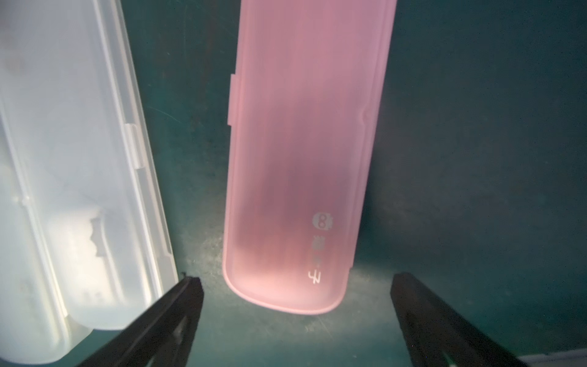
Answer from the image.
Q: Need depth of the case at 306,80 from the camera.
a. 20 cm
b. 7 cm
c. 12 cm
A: c
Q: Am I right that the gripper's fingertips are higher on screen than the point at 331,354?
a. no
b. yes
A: b
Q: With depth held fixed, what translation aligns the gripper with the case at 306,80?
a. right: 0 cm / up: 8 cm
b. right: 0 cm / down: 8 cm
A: a
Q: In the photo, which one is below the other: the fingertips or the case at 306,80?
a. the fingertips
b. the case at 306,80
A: a
